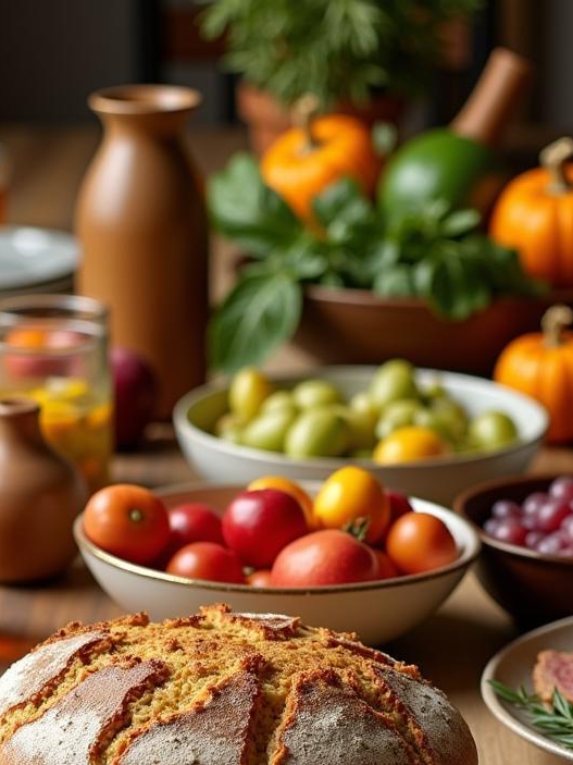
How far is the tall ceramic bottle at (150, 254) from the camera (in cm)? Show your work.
Edges: (156, 84), (156, 419)
True span ~ 26.0 cm
Apparent span = 419 - 84 = 335 px
Focal length ~ 2540 px
Distance = focal length * true span / apparent span = 2540 * 26.0 / 335 = 197.1 cm
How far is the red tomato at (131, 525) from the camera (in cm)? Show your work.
Edges: (81, 525), (170, 525)
True span ~ 5.3 cm
Apparent span = 170 - 81 = 89 px
Distance = focal length * true span / apparent span = 2540 * 5.3 / 89 = 151.3 cm
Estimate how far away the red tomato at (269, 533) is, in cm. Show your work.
Edges: (232, 553), (293, 496)
True span ~ 5.0 cm
Apparent span = sqrt((293 - 232)**2 + (553 - 496)**2) = 83 px
Distance = focal length * true span / apparent span = 2540 * 5.0 / 83 = 153.0 cm
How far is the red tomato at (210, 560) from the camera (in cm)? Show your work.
Edges: (166, 568), (245, 576)
True span ~ 4.7 cm
Apparent span = sqrt((245 - 166)**2 + (576 - 568)**2) = 79 px
Distance = focal length * true span / apparent span = 2540 * 4.7 / 79 = 151.1 cm
